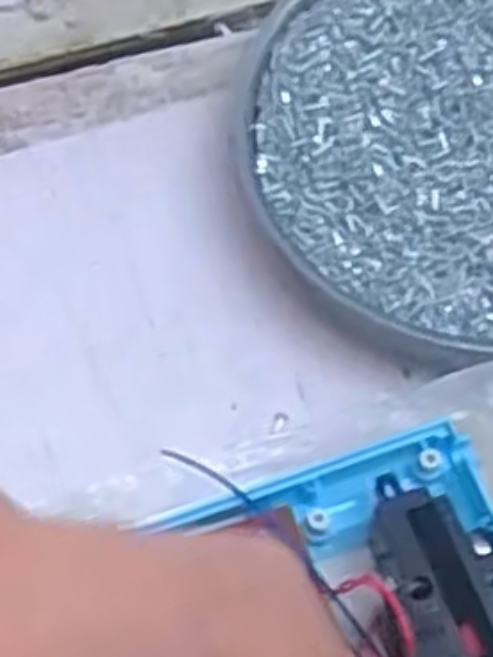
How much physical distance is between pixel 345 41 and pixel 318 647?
217 mm

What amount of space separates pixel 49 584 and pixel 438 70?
0.21 meters

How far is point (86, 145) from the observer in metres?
0.36

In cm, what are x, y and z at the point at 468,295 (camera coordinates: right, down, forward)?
(5.8, -0.9, 30.9)

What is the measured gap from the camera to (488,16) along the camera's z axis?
345mm

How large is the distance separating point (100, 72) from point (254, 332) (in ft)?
0.33

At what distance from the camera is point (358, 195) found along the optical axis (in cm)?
32.7

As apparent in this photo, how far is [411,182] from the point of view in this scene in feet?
1.07

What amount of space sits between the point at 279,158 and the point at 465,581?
140 millimetres

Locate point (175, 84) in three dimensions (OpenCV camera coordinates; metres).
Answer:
(-0.021, -0.073, 0.364)

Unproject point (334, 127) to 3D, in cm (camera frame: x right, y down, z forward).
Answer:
(2.5, -5.6, 33.4)

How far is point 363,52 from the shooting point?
0.34 meters

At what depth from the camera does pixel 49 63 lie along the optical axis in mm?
365

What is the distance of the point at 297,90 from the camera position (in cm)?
33.5

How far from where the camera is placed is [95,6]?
0.37 metres

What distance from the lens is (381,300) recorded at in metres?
0.31
